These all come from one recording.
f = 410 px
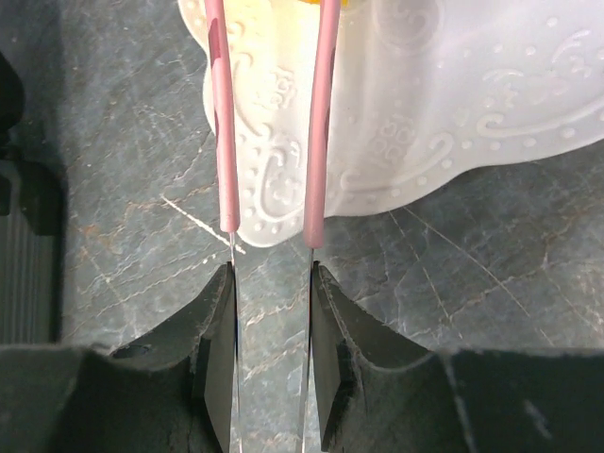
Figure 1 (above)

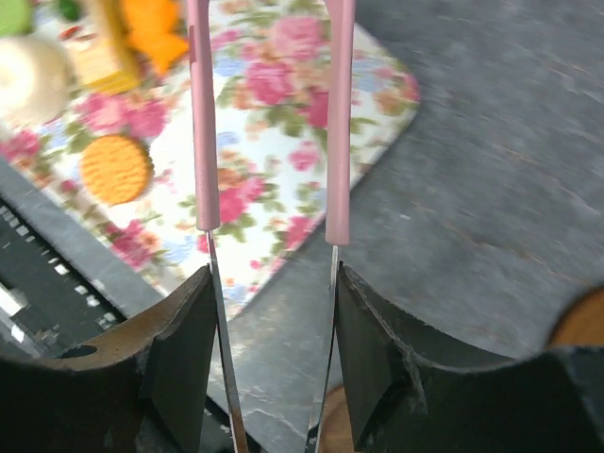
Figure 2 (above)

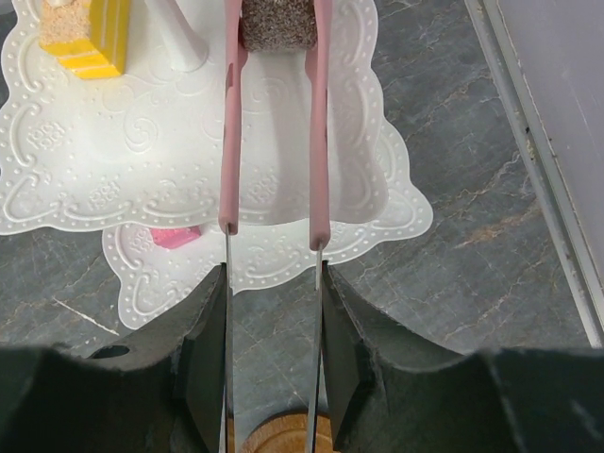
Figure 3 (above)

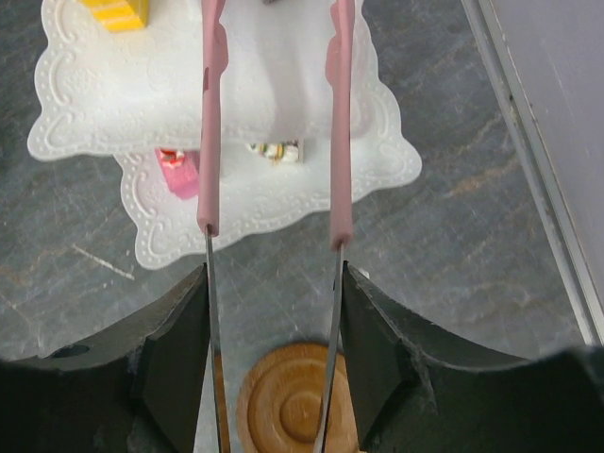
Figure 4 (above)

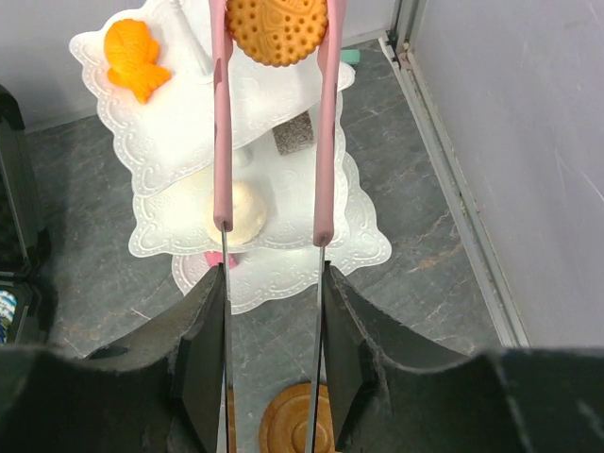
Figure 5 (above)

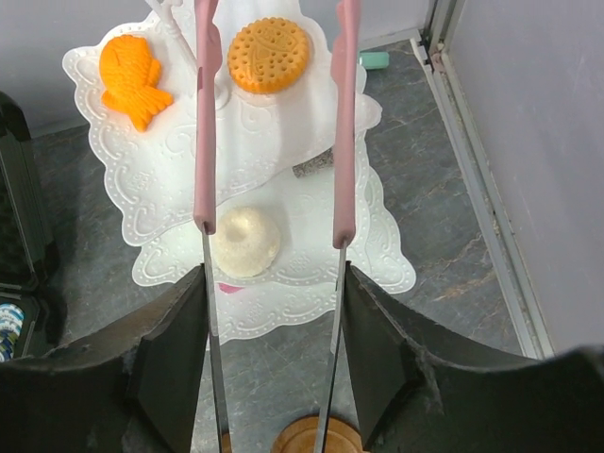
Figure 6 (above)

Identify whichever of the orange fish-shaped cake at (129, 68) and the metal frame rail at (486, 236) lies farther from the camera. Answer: metal frame rail
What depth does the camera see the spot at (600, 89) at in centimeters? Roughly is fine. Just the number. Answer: 30
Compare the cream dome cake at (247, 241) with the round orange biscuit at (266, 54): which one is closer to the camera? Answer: round orange biscuit
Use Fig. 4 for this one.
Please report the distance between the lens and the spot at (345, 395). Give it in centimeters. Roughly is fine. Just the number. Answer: 32
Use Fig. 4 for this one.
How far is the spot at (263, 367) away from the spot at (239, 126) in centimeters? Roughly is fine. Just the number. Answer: 20
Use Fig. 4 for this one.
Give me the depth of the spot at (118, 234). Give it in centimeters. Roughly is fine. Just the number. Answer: 36
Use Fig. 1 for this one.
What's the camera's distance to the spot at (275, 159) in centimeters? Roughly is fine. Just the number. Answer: 18
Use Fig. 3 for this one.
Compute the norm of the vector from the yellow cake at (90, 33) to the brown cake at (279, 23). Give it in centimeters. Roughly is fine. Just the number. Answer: 9
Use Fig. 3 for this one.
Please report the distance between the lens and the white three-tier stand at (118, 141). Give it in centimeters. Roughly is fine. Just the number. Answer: 20
